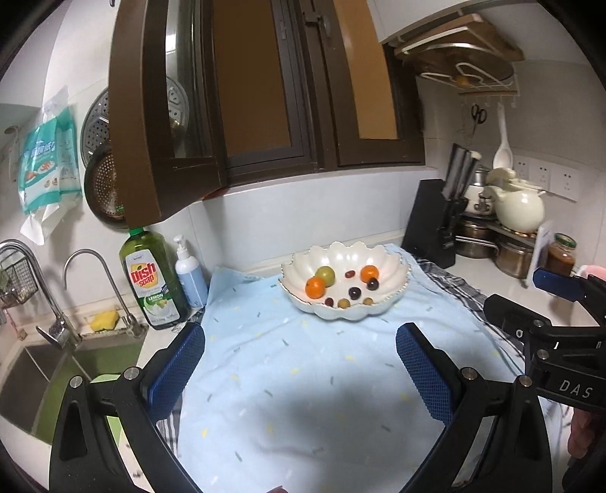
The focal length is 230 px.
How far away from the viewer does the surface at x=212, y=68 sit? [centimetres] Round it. Depth: 48 centimetres.
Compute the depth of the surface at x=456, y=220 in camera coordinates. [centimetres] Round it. Estimated at 49 centimetres.
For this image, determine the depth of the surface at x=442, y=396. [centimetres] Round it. 6 centimetres, roughly.
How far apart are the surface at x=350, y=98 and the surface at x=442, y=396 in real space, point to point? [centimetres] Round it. roughly 72 centimetres
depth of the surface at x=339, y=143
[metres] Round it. Maybe 0.60 metres.
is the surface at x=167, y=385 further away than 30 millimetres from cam Yes
